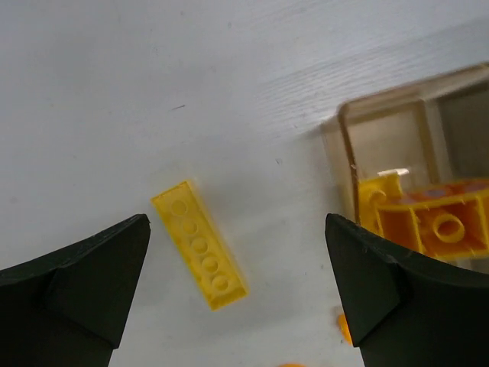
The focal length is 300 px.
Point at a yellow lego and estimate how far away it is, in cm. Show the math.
Location: (182, 212)
Opposite edges: (170, 190), (231, 301)
Span in the image = sqrt((231 - 170)**2 + (301 - 190)**2) = 127 px
Actual span ~ 9.4 cm
Distance = focal length * actual span / span in the image = 300 * 9.4 / 127 = 22.2 cm
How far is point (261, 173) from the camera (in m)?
0.221
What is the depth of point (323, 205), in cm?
22.1
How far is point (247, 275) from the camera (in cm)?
23.0
